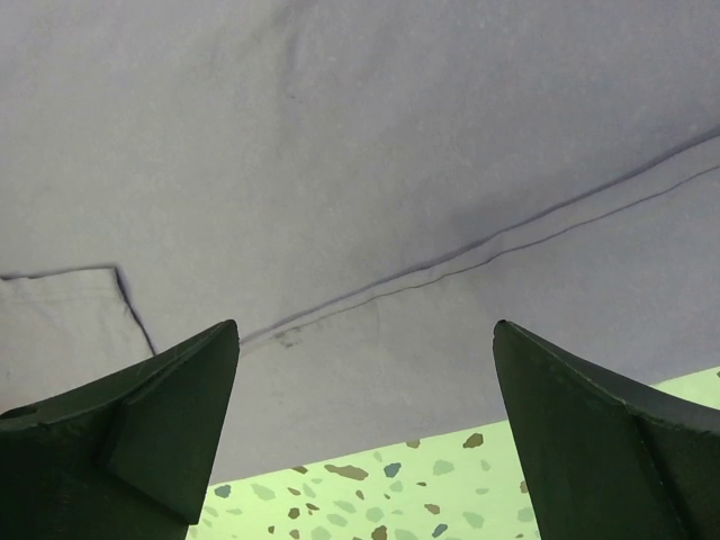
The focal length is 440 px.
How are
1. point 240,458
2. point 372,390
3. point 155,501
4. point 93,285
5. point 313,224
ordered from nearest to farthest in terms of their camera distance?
point 155,501 → point 313,224 → point 372,390 → point 93,285 → point 240,458

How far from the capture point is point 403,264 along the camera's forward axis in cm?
24.1

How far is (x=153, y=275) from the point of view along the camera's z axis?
0.942ft

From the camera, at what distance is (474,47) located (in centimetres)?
19.5

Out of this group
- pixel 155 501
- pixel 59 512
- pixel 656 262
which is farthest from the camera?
pixel 656 262

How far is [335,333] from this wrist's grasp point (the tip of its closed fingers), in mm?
121

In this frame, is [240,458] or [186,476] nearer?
[186,476]

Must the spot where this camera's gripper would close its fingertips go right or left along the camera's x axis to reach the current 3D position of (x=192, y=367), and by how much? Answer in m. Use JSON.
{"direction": "left", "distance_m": 0.042}

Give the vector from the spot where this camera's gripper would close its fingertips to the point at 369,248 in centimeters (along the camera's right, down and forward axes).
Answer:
(0.2, -3.4, 9.3)

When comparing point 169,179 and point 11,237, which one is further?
point 11,237

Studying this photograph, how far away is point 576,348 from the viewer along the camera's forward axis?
23.2 centimetres

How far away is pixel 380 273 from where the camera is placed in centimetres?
24.6

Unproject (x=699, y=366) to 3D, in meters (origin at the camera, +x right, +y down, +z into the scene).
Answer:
(0.165, 0.045, 0.219)

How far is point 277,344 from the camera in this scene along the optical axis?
0.28 metres

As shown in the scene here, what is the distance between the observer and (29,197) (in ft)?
0.95

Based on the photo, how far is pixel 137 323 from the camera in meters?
0.31

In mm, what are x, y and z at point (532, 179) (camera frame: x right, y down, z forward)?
(77, -46, 208)

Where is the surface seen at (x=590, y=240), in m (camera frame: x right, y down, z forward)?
(0.106, -0.018, 0.211)

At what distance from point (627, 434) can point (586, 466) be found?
1.8 cm

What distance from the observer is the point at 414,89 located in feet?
0.68

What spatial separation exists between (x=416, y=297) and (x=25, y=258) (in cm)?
28.1

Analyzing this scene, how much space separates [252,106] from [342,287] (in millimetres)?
109

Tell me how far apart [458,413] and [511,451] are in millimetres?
40

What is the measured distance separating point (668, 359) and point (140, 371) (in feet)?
0.78

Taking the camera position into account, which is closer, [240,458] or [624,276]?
[624,276]

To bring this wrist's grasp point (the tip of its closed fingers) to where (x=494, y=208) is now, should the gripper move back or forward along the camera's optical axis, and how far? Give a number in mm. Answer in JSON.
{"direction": "forward", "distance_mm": 68}

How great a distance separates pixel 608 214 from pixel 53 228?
1.105 feet
